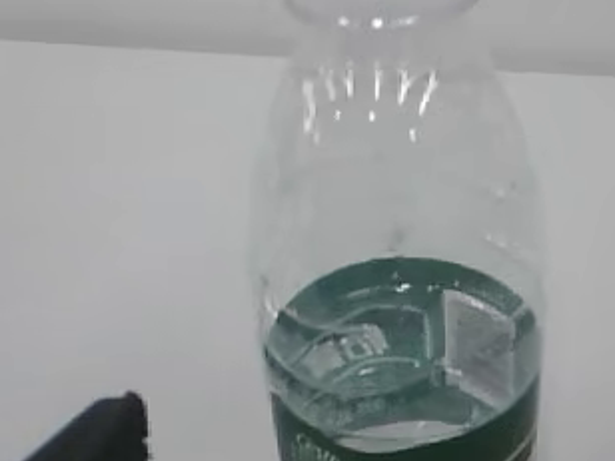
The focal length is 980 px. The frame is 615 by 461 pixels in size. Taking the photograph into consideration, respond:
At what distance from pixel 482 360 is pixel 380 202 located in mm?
213

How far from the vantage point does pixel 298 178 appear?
0.412 m

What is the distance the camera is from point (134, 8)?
53.8 centimetres

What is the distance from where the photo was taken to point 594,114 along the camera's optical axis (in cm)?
43.3

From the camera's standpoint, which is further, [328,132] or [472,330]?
[328,132]

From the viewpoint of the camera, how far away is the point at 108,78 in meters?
0.506

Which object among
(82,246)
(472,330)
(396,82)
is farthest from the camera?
(396,82)

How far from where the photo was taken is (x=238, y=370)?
12.66 inches

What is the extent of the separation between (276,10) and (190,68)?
54 millimetres

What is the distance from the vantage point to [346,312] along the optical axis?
17.9cm

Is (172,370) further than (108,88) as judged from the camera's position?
No

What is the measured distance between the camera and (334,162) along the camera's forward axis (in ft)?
1.378

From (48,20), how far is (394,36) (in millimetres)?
196

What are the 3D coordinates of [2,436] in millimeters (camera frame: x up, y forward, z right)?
(-62, 309, -91)

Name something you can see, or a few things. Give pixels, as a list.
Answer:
- water (398, 380)

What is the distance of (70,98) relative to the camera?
19.32 inches

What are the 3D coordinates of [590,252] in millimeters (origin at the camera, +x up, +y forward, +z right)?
(-8, 353, 104)

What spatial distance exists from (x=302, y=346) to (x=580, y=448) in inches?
5.24
